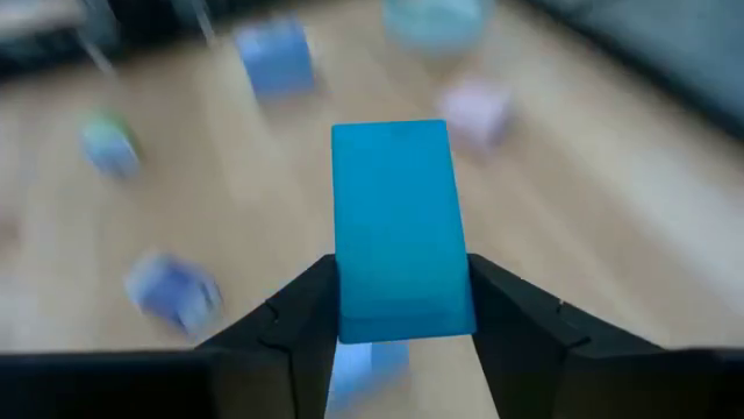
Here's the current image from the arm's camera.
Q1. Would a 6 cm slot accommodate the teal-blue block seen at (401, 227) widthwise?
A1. Yes

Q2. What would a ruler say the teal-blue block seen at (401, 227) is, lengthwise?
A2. Approximately 6 cm

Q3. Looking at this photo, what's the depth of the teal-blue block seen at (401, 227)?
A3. Approximately 10 cm

